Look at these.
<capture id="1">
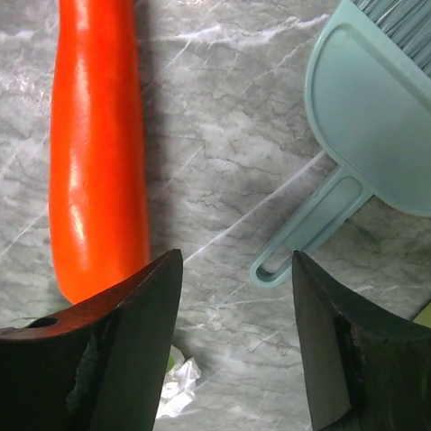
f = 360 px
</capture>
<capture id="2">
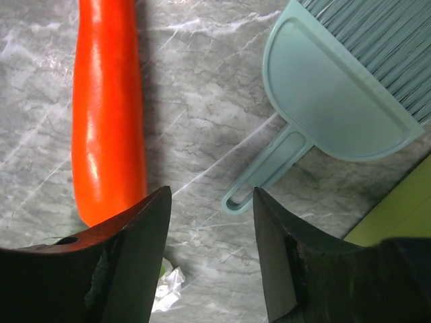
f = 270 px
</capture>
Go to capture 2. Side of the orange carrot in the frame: left.
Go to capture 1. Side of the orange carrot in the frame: left.
